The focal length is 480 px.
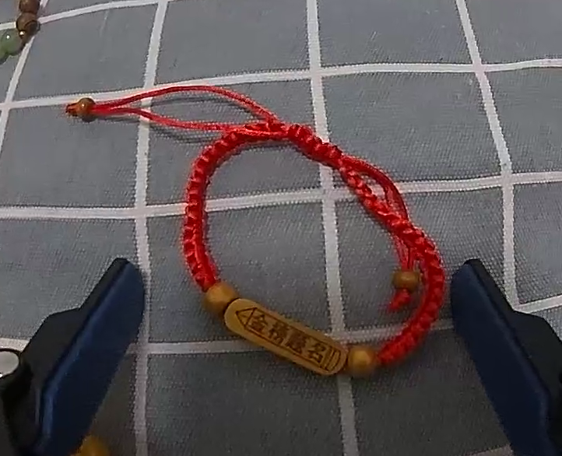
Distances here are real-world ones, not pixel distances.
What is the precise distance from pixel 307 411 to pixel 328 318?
2.3cm

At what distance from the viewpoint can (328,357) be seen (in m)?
0.105

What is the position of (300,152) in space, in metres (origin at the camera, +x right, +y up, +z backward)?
(0.005, 0.020, -0.125)

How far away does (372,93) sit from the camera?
129 mm

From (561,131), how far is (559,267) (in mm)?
41

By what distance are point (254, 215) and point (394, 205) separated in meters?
0.035

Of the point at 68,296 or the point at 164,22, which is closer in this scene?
the point at 68,296

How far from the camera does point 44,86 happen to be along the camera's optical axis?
13.5 cm

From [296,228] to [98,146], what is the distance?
61mm

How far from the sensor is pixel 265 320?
0.351 feet

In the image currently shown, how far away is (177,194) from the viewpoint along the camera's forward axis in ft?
0.403

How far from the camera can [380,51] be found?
0.133 m

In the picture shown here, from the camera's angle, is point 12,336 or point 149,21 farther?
point 149,21

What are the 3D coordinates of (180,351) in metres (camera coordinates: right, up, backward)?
(-0.024, -0.030, -0.112)

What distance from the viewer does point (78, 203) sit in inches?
4.83

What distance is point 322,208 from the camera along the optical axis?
0.120m

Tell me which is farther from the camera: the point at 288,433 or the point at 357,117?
the point at 357,117

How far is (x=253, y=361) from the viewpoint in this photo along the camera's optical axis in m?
0.110

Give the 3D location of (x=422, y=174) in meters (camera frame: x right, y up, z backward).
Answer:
(0.037, 0.013, -0.121)

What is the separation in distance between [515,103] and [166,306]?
0.112 m

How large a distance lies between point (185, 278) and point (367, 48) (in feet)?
0.275
